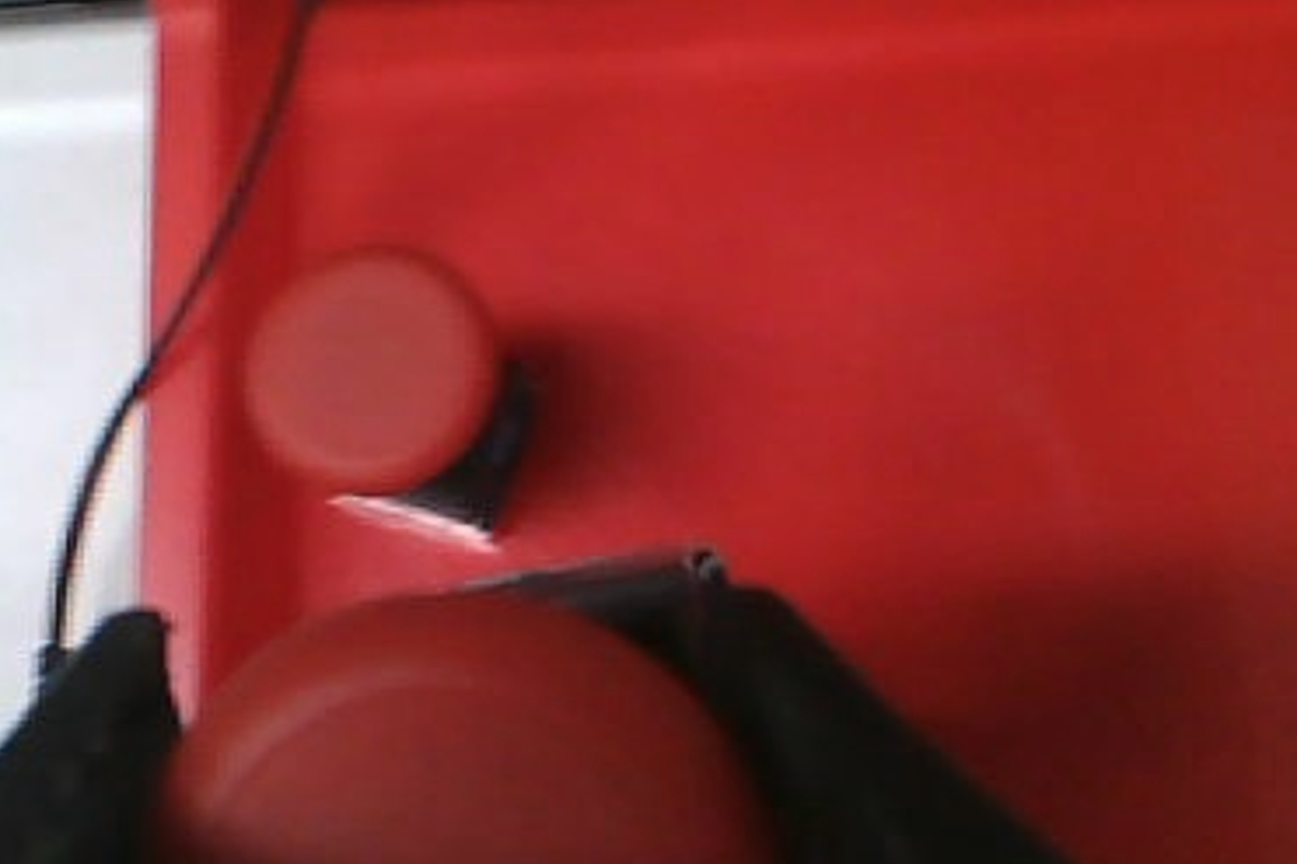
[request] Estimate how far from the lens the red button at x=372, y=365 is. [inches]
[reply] It's about 10 in away.
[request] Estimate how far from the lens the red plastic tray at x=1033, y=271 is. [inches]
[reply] It's about 13 in away.
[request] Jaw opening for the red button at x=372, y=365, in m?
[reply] Best guess: 0.04 m.
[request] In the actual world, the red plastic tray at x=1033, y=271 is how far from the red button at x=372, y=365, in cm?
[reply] They're about 14 cm apart.
